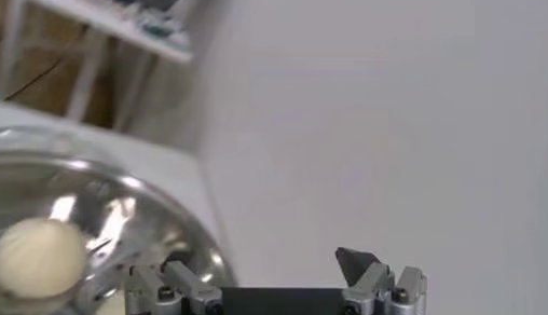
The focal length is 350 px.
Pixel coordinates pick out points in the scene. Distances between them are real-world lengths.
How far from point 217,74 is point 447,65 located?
2.233 ft

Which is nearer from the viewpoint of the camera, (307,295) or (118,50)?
(307,295)

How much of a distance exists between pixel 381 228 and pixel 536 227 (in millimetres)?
156

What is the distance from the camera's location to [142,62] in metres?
1.692

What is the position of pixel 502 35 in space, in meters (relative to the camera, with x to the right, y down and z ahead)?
(0.239, -0.128, 0.388)

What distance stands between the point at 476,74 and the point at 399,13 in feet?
0.550

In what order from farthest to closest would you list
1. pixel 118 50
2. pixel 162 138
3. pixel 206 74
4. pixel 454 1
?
pixel 118 50
pixel 162 138
pixel 206 74
pixel 454 1

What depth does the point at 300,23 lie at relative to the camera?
0.720 metres

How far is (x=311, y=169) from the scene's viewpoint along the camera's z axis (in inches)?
22.22

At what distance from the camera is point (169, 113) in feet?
4.073

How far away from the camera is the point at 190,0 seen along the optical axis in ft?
4.018

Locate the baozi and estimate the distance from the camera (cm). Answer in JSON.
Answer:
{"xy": [36, 258], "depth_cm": 28.2}

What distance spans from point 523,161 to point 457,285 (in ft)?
0.428

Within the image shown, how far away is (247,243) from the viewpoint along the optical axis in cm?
65.3

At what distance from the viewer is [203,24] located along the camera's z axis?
1.221 m

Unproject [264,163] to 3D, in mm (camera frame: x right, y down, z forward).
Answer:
(-19, 12, 678)

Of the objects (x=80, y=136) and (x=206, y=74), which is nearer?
(x=80, y=136)

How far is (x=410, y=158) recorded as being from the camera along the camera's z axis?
1.404 ft
